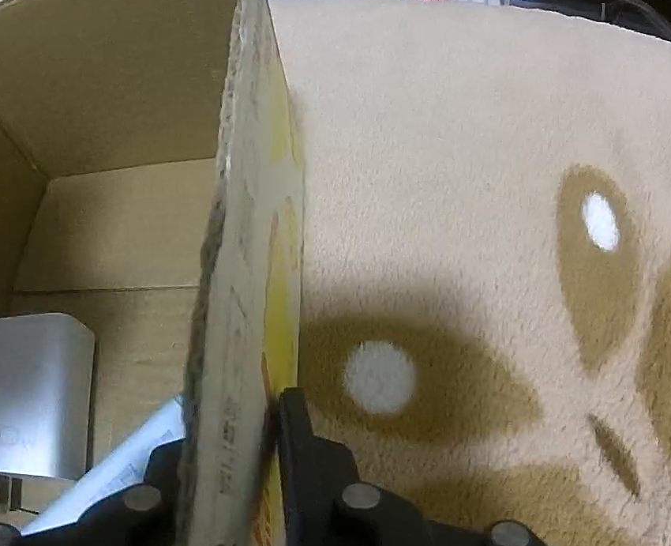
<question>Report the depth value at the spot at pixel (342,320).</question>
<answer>18.6 centimeters</answer>
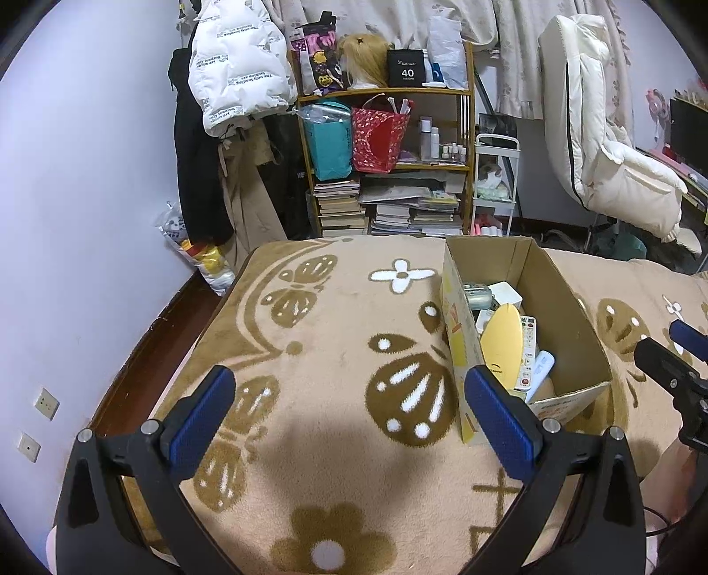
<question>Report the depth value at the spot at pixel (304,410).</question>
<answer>30.2 centimeters</answer>
